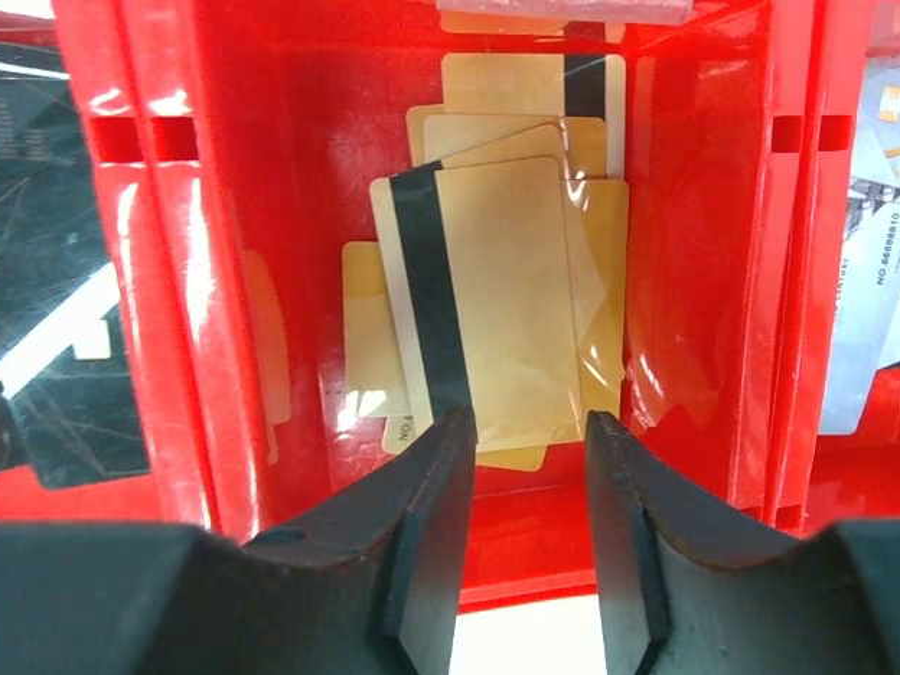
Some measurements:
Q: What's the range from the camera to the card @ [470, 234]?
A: Approximately 18.5 cm.
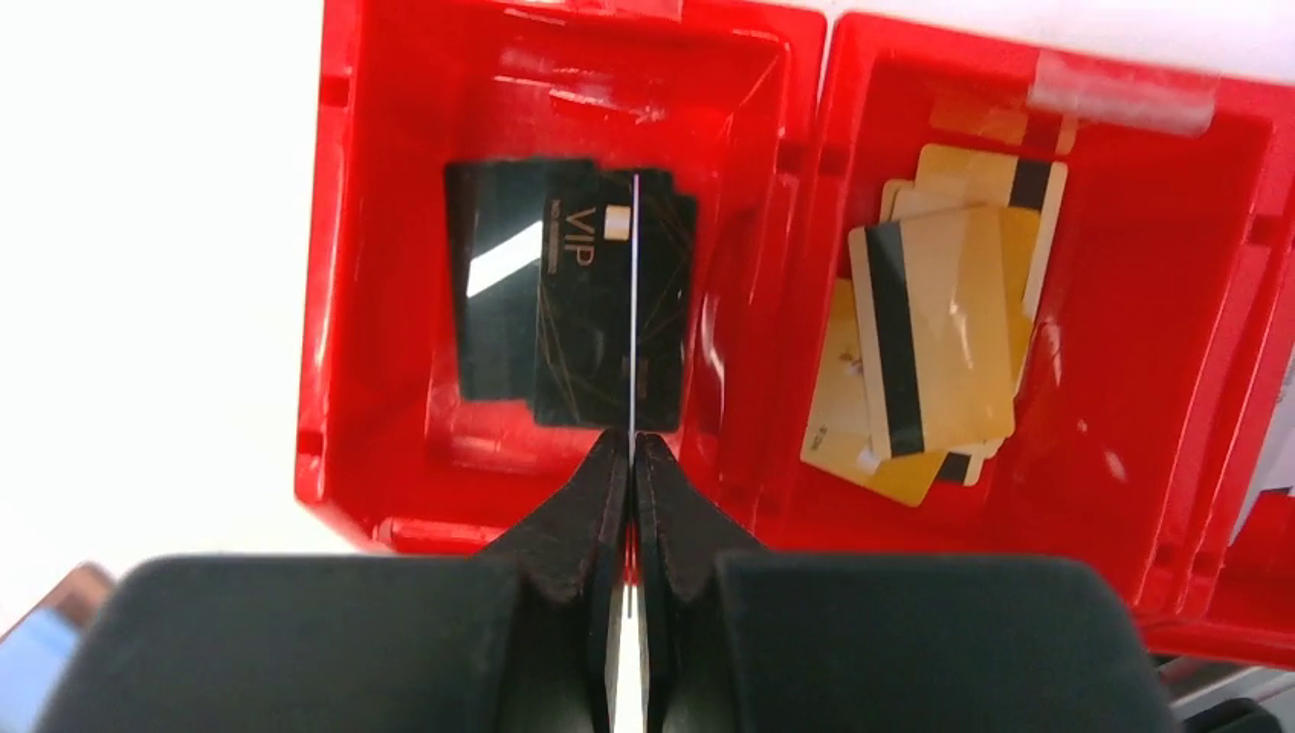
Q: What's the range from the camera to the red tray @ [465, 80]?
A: Approximately 22.6 cm.
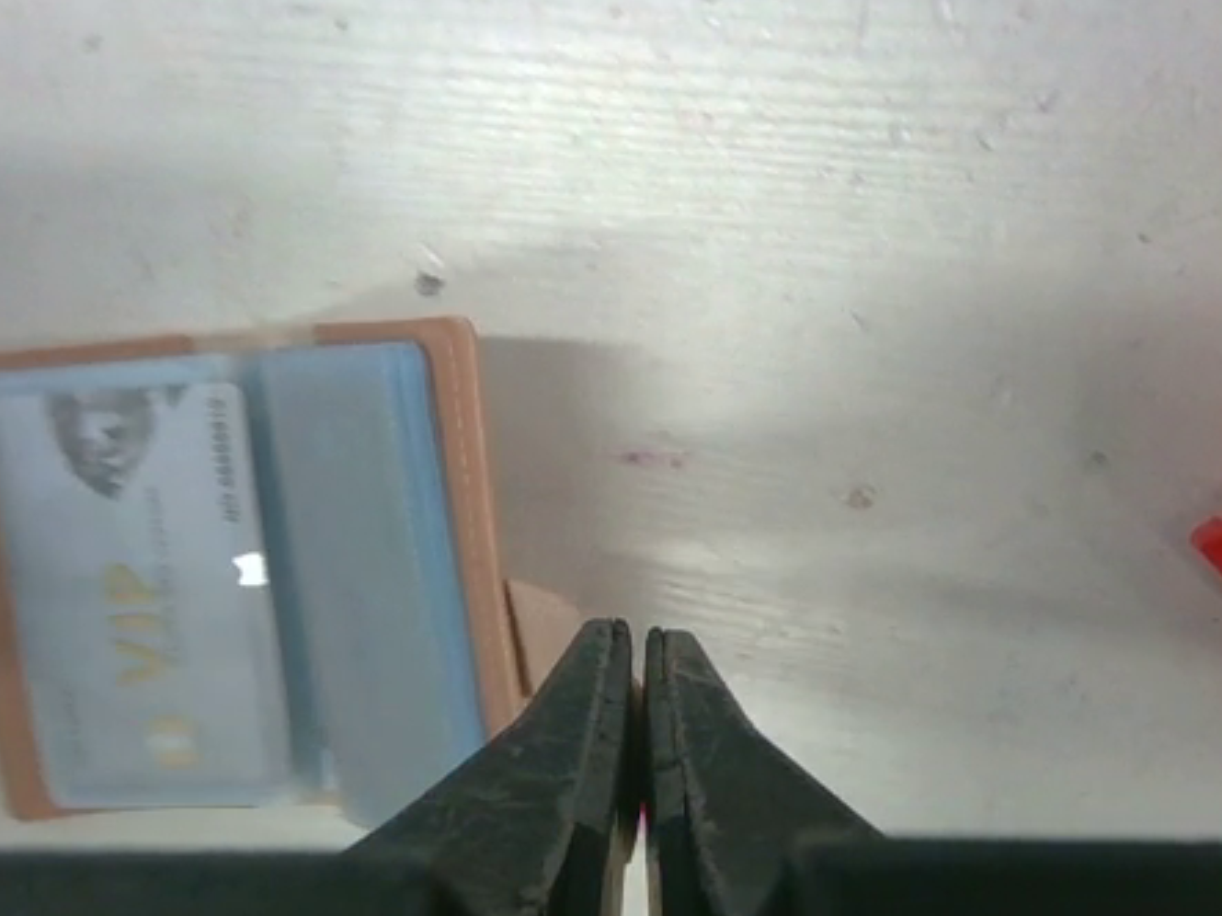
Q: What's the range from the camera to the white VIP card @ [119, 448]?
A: Approximately 23.7 cm.
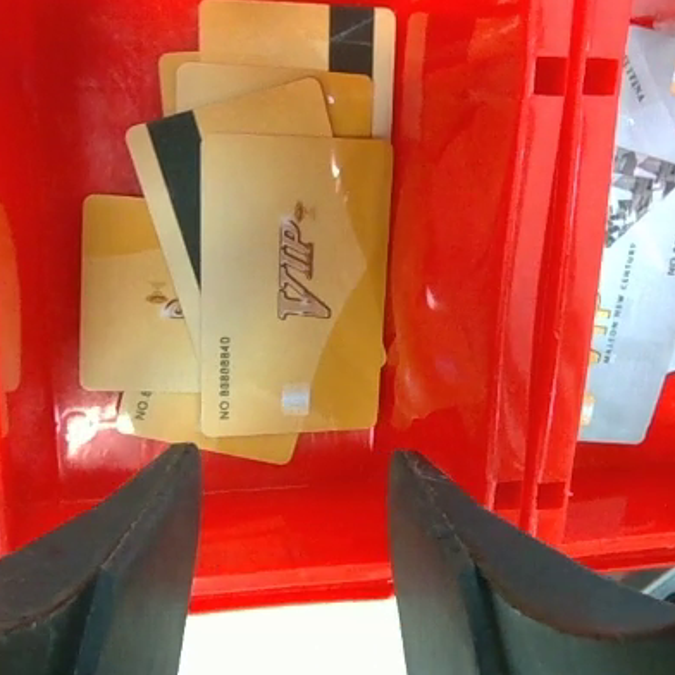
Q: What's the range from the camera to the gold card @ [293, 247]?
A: Approximately 21.4 cm.
